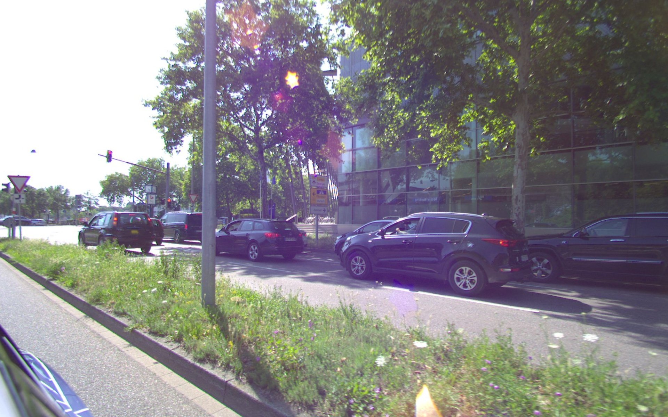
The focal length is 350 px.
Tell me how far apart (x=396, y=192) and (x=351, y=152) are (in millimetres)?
5742

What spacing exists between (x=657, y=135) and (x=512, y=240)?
10.5 metres

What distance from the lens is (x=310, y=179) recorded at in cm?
1972

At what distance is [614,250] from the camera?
7.83 m

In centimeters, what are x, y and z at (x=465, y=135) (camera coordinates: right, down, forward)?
(691, -351, 1754)

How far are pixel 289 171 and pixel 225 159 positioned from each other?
3196cm

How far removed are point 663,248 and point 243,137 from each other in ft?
73.9

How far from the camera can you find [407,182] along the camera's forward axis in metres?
37.3

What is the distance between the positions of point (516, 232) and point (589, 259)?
3.34 meters

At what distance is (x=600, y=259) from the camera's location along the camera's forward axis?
8067mm

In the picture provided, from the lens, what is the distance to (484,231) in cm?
667

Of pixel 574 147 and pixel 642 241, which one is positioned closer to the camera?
pixel 642 241

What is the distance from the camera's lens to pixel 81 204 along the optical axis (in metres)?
79.2

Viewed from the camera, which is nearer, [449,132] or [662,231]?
[662,231]

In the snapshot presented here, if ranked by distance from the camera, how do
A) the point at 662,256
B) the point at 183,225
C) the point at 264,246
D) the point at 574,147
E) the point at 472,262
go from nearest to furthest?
the point at 472,262 → the point at 662,256 → the point at 264,246 → the point at 183,225 → the point at 574,147

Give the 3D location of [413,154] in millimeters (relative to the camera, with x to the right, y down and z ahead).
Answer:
(4474, -2680, 18257)

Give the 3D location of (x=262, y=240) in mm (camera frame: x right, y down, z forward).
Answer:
(-2214, 1060, 11525)

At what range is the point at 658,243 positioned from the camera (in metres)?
7.38

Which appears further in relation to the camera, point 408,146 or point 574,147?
point 574,147

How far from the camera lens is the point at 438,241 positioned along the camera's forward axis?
7142mm

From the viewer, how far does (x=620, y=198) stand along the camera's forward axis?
18.2m

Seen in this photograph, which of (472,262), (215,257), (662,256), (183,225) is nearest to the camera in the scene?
(472,262)

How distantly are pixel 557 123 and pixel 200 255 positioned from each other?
56.2 feet
